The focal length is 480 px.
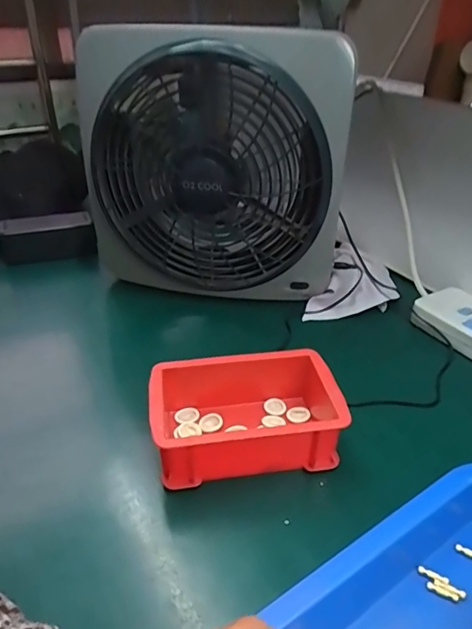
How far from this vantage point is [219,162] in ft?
1.70

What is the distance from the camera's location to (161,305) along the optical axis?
2.253ft

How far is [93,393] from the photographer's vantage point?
845 millimetres

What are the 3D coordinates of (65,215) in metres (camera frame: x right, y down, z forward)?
(-0.260, -0.151, 0.724)

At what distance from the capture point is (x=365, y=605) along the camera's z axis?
29.1 cm

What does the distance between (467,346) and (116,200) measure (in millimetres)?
435

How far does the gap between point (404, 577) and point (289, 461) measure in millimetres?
109

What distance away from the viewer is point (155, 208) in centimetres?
57.4

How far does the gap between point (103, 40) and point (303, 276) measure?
0.33 meters

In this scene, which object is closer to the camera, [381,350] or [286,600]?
[286,600]

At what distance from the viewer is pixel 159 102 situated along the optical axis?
0.51 metres

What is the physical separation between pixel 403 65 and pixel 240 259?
7.689ft

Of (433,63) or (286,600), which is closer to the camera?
(286,600)

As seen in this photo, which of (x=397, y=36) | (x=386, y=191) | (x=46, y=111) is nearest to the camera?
(x=386, y=191)

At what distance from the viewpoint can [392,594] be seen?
0.30m

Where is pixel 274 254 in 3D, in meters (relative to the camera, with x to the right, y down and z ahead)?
(0.047, -0.074, 0.579)

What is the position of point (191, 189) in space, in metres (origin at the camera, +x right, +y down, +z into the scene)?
(-0.049, -0.138, 0.524)

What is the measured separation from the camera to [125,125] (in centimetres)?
53.1

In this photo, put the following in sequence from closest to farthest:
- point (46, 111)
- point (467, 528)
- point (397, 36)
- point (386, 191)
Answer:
point (467, 528), point (386, 191), point (46, 111), point (397, 36)

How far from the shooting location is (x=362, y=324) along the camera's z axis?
1.874ft

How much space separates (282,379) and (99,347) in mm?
437

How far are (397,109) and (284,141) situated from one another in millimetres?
187

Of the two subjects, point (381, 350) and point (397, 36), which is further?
point (397, 36)
